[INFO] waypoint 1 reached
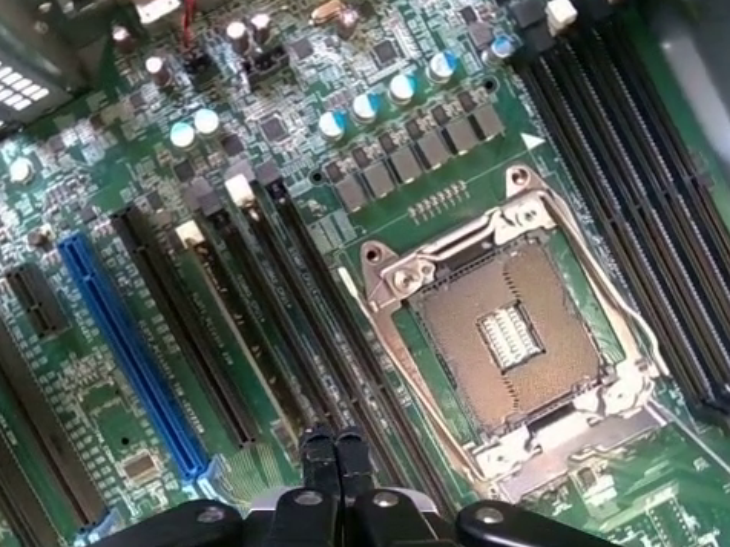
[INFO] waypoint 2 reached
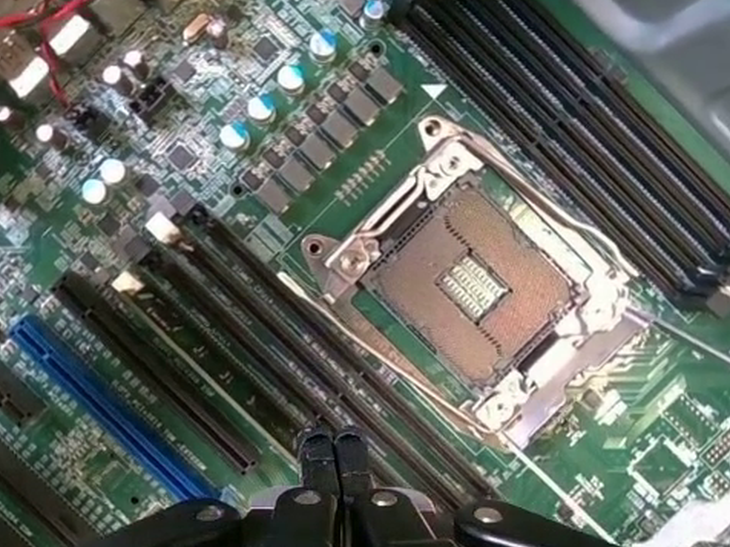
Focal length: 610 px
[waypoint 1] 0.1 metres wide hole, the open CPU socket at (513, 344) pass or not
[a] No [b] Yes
[b] Yes
